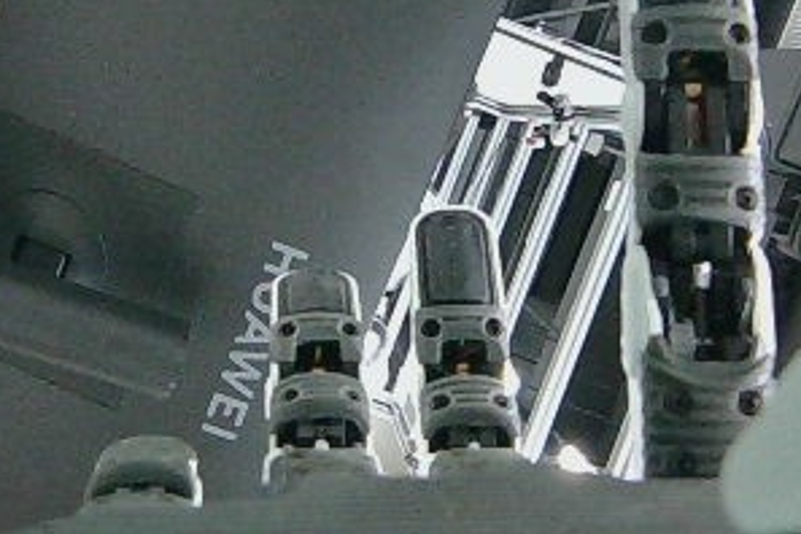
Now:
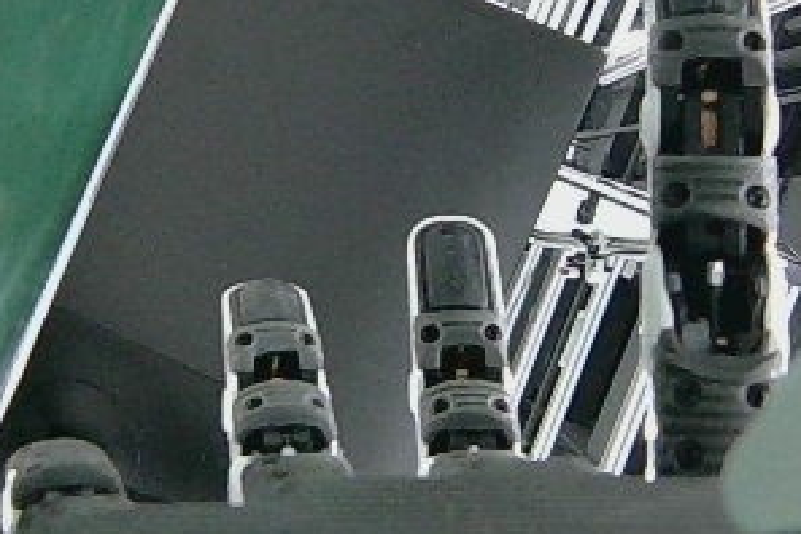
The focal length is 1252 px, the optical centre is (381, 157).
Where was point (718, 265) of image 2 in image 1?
moved
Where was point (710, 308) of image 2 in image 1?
moved
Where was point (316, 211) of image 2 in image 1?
[277, 17]
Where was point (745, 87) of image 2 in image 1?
moved
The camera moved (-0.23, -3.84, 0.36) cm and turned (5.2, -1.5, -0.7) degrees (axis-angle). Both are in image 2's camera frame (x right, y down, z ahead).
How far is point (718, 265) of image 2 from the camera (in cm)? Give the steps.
Match in image 1: it moved, so can't triangulate
Depth ≈ 18.5 cm
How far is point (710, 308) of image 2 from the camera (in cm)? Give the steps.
Match in image 1: it moved, so can't triangulate
Depth ≈ 18.4 cm
